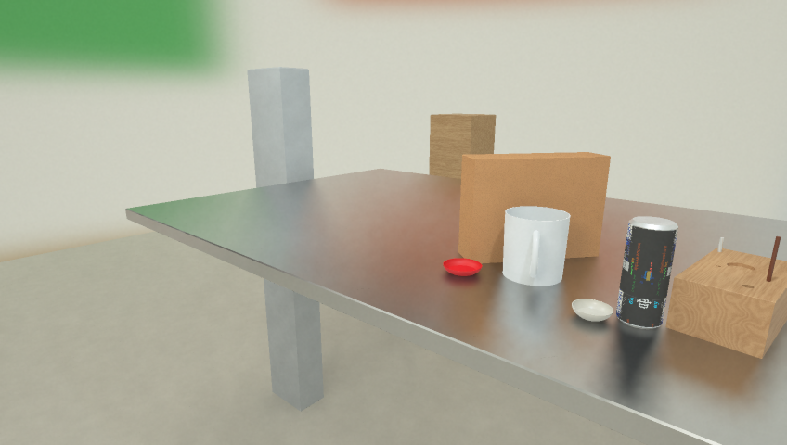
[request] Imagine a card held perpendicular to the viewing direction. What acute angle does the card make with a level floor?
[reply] 75°
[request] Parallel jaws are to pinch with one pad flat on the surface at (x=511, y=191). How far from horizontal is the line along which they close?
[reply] 0°
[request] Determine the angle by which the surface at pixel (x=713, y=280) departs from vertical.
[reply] 90°
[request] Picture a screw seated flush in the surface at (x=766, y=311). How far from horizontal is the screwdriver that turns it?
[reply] 0°
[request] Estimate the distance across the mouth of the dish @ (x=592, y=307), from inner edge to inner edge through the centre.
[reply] 0.048 metres
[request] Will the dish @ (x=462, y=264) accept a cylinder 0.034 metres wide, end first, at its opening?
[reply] yep
